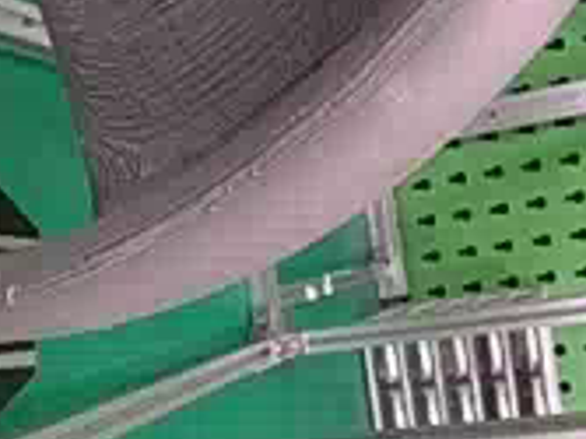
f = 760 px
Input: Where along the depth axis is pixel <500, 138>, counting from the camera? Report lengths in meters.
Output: Roughly 1.011m from the viewpoint.
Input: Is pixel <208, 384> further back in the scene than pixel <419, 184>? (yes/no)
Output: No
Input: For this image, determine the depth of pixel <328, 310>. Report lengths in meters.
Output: It's roughly 0.824m from the lens.
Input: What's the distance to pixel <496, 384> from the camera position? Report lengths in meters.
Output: 0.878m from the camera.
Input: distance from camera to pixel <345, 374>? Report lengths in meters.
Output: Depth: 0.865m.
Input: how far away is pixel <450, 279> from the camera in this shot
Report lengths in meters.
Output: Roughly 1.031m from the viewpoint.
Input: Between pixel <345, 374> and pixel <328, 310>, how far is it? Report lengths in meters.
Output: The distance is about 0.092m.
